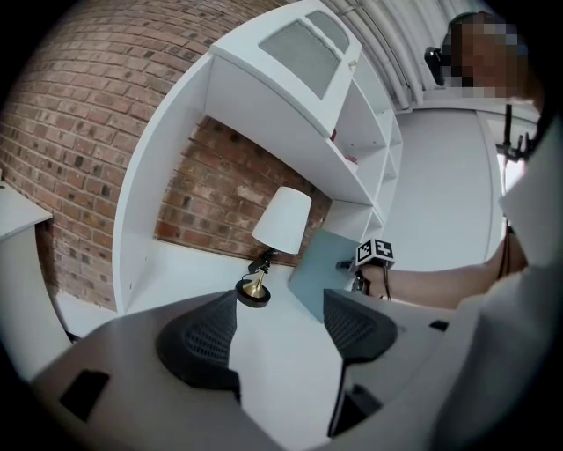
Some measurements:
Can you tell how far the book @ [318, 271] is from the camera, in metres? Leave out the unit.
0.526
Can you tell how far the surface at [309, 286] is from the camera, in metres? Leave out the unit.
0.526
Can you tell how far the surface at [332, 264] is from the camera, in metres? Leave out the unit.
0.491
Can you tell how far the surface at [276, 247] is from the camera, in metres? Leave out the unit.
0.346
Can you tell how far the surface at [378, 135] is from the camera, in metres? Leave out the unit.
0.467
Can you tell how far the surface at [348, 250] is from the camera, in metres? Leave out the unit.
0.459
